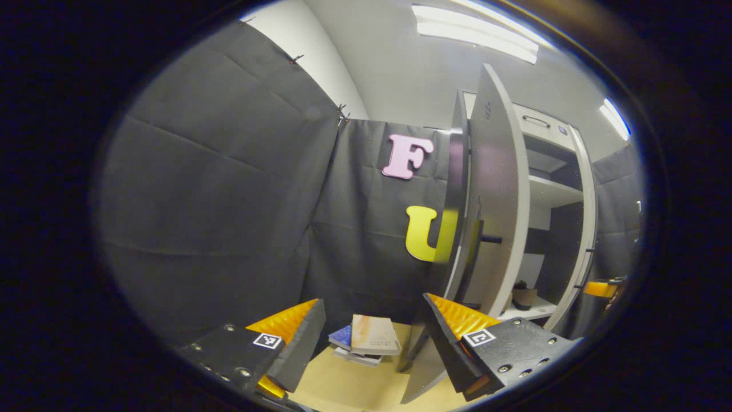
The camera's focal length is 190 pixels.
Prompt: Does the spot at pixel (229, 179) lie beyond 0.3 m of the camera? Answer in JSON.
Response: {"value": true}

